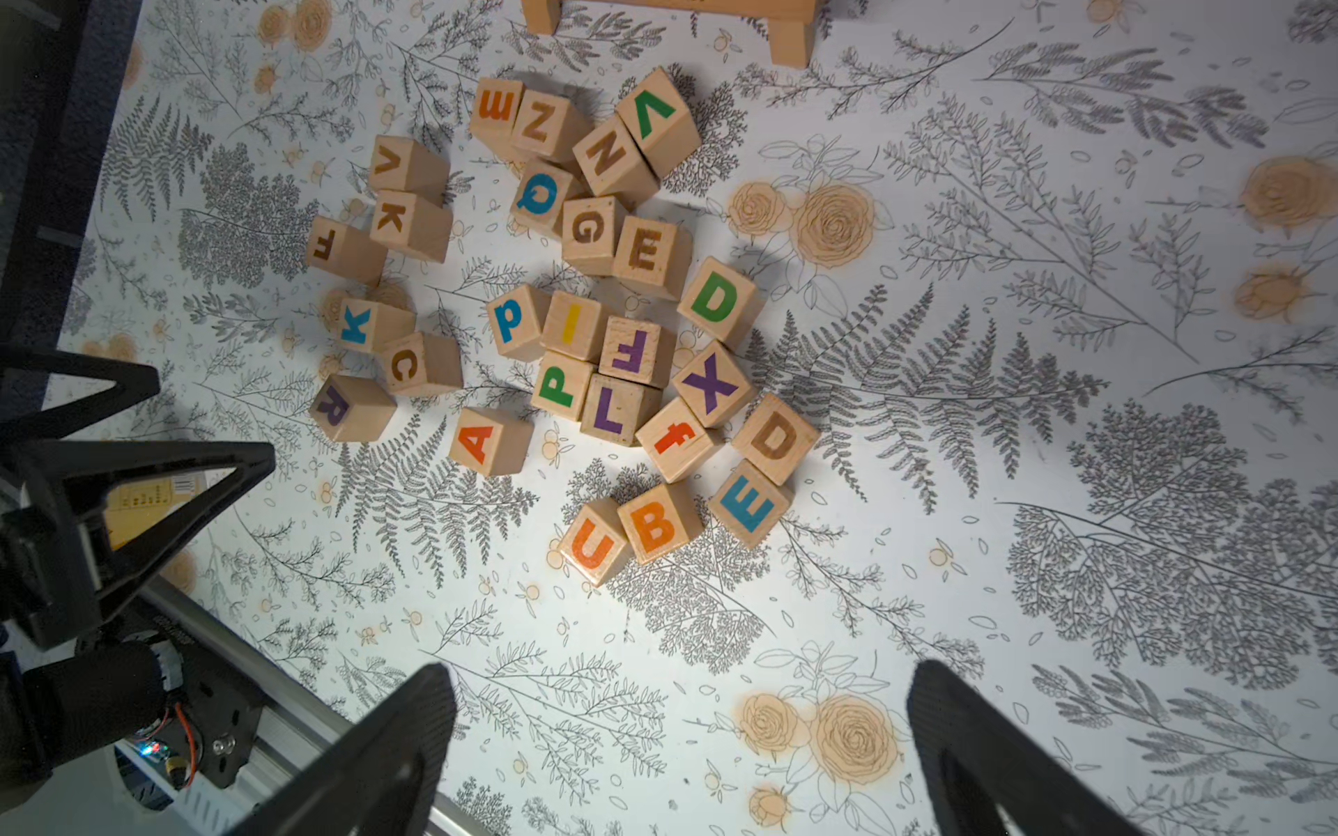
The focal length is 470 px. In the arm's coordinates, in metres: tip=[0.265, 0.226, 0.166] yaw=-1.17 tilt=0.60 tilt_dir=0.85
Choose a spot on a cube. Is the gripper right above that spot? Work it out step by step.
Cube: pixel (662, 520)
Going straight down, the gripper lands at: (763, 547)
Error right in the image ~ -0.045 m
Error up in the image ~ 0.015 m
Image right, in the arm's axes = (cos(yaw), sin(yaw)) = (cos(-1.17), sin(-1.17)) = (0.390, -0.921)
Image up, in the arm's axes = (-sin(yaw), cos(yaw)) = (0.921, 0.390)
Move = error right * image right + error up * image up = -0.045 * (0.390, -0.921) + 0.015 * (0.921, 0.390) = (-0.004, 0.047) m
Goal = tip + move = (0.265, 0.226) + (-0.004, 0.047) = (0.261, 0.273) m
Length of the move = sqrt((-0.004)**2 + 0.047**2) = 0.047 m
Lined up (within 0.02 m)? 0.047 >= 0.02, so no
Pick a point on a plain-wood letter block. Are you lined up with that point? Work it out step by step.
Plain-wood letter block: pixel (773, 439)
Going straight down, the gripper lands at: (763, 547)
Error right in the image ~ 0.009 m
Error up in the image ~ 0.052 m
Image right, in the arm's axes = (cos(yaw), sin(yaw)) = (cos(-1.17), sin(-1.17)) = (0.390, -0.921)
Image up, in the arm's axes = (-sin(yaw), cos(yaw)) = (0.921, 0.390)
Move = error right * image right + error up * image up = 0.009 * (0.390, -0.921) + 0.052 * (0.921, 0.390) = (0.051, 0.012) m
Goal = tip + move = (0.265, 0.226) + (0.051, 0.012) = (0.316, 0.238) m
Length of the move = sqrt(0.051**2 + 0.012**2) = 0.052 m
Lined up (within 0.02 m)? 0.052 >= 0.02, so no
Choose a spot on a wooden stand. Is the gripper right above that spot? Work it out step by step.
Wooden stand: pixel (787, 53)
Going straight down, the gripper lands at: (763, 547)
Error right in the image ~ 0.016 m
Error up in the image ~ 0.237 m
Image right, in the arm's axes = (cos(yaw), sin(yaw)) = (cos(-1.17), sin(-1.17)) = (0.390, -0.921)
Image up, in the arm's axes = (-sin(yaw), cos(yaw)) = (0.921, 0.390)
Move = error right * image right + error up * image up = 0.016 * (0.390, -0.921) + 0.237 * (0.921, 0.390) = (0.225, 0.078) m
Goal = tip + move = (0.265, 0.226) + (0.225, 0.078) = (0.490, 0.304) m
Length of the move = sqrt(0.225**2 + 0.078**2) = 0.238 m
Lined up (within 0.02 m)? 0.238 >= 0.02, so no
